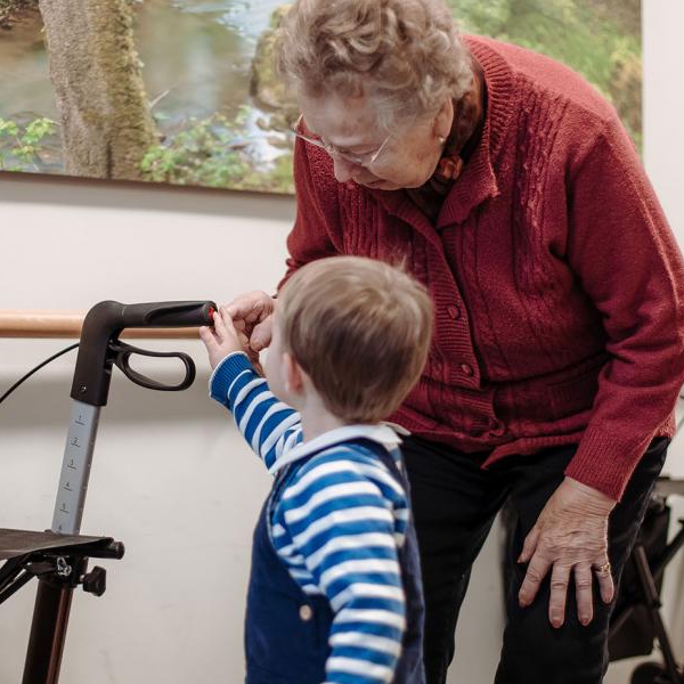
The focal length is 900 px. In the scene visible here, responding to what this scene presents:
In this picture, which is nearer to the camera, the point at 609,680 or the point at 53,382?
the point at 53,382

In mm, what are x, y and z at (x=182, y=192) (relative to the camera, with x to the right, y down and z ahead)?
(-273, -257, 1558)

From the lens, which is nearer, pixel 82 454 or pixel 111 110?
pixel 82 454

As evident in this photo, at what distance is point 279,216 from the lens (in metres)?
1.68

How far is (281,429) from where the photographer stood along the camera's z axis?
1017 mm

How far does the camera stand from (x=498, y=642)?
196cm

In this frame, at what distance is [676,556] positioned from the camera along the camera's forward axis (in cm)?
223

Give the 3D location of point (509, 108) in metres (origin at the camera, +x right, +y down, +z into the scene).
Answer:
(0.19, -0.27, 1.05)

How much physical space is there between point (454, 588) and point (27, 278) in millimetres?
818

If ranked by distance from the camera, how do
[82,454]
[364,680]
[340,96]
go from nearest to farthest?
[364,680] < [340,96] < [82,454]

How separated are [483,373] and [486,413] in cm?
5

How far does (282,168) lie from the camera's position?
1634 millimetres

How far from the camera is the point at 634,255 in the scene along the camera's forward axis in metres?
1.03

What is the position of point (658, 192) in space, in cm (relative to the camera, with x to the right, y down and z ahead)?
(74, -35, 211)

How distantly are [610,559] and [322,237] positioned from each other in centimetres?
57

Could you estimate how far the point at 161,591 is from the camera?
1.61 meters

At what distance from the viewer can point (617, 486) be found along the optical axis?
106 centimetres

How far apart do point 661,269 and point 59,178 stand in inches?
36.5

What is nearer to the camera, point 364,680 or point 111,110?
point 364,680

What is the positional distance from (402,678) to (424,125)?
22.4 inches

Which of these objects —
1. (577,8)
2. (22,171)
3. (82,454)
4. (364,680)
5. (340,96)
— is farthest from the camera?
(577,8)

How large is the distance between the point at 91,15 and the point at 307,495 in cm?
96

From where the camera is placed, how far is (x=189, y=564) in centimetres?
164
